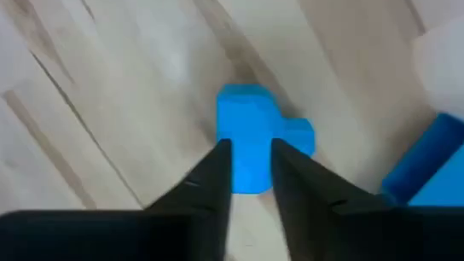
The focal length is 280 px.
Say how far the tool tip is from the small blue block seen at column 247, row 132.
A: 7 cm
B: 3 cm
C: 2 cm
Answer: B
